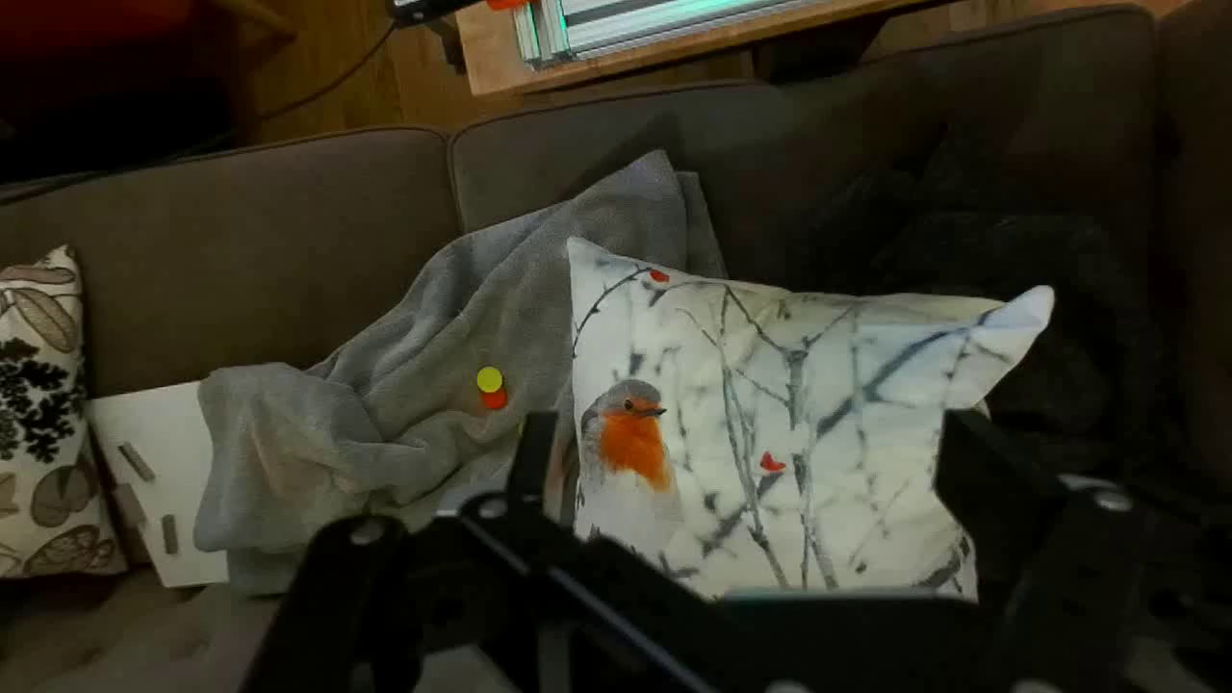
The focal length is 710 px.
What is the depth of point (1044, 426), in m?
0.713
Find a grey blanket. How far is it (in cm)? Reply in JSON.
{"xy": [404, 384], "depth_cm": 86.4}
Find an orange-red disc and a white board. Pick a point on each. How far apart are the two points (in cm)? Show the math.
Orange-red disc: pixel (495, 398), depth: about 88.5 cm
White board: pixel (158, 471), depth: about 99.2 cm
Difference in the image plane: about 50.4 cm
Depth difference = 99.2 - 88.5 = 10.7 cm
Straight-line distance = sqrt(difference in the image plane^2 + depth difference^2) = sqrt(50.4^2 + 10.7^2) = 51.5 cm
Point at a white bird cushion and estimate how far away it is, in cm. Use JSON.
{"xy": [760, 414], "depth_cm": 60.6}
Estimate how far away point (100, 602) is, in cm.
102.8
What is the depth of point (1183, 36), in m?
0.694
